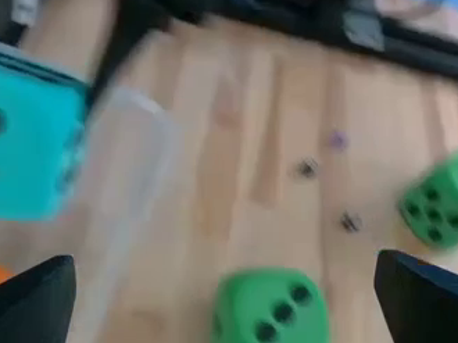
[request] is the bright green soft die at column 271, row 313 more right than the gripper fingers
[A] No
[B] Yes
[reply] B
[request] How far do you have to raise or lower the gripper, in its own frame, to point straight at the bright green soft die at column 271, row 313?
[A] up by 14 cm
[B] down by 14 cm
[reply] B
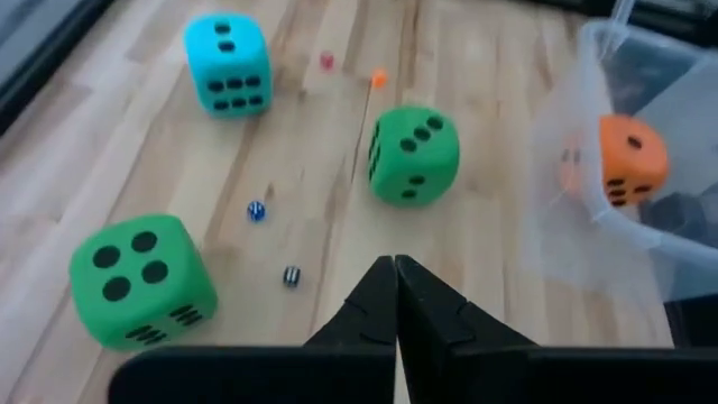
[request] is the teal die at column 228, row 54 more right than the gripper fingers
[A] No
[B] Yes
[reply] A
[request] How far do you have to raise or lower the gripper, in its own frame, to point straight at the bright green die at column 140, row 284?
[A] up by 8 cm
[B] down by 8 cm
[reply] B
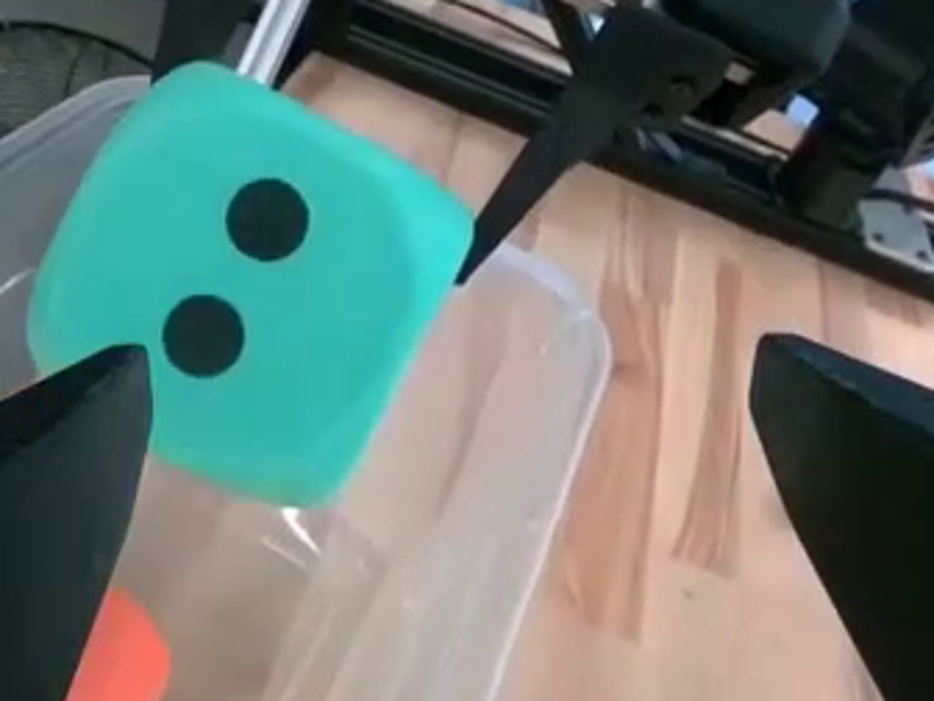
[request] is the teal die at column 259, row 243 more right than the gripper fingers
[A] No
[B] Yes
[reply] A
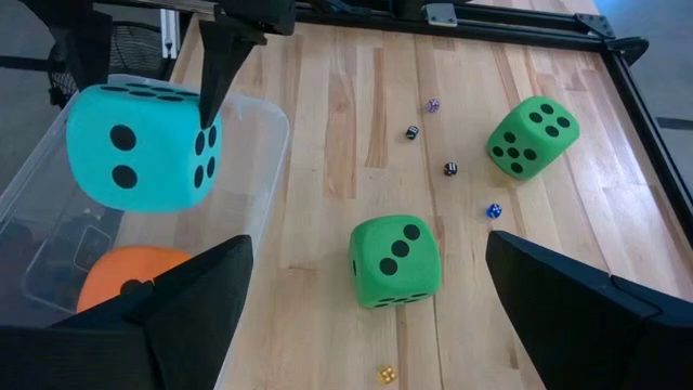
[request] is the bright green soft die at column 537, row 130 more right than the gripper fingers
[A] Yes
[B] No
[reply] A
